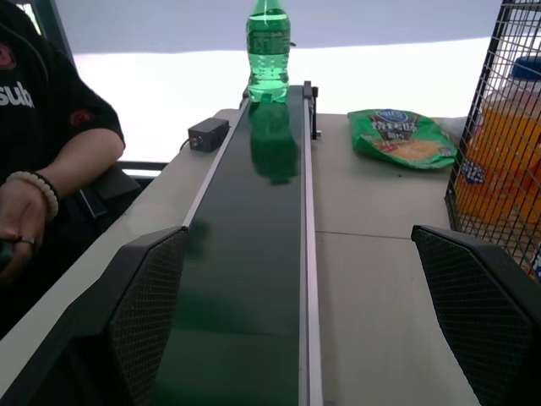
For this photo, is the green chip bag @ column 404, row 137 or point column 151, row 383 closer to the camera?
point column 151, row 383
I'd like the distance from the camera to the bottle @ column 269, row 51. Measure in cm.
It's roughly 47.7 centimeters from the lens.
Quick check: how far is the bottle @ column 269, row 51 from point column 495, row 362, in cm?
Straight line: 48.5 centimeters.
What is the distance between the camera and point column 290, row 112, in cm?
Close to 48.3 centimeters.
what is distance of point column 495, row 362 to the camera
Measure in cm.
Its depth is about 6.6 centimeters.
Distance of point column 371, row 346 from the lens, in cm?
About 23.4 centimeters from the camera.
